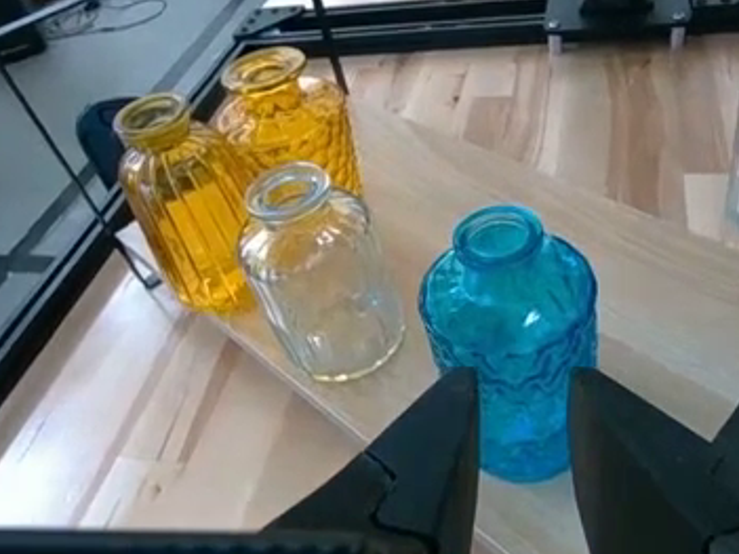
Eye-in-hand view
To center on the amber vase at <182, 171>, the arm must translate left.
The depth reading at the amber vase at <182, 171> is 32.6 cm.
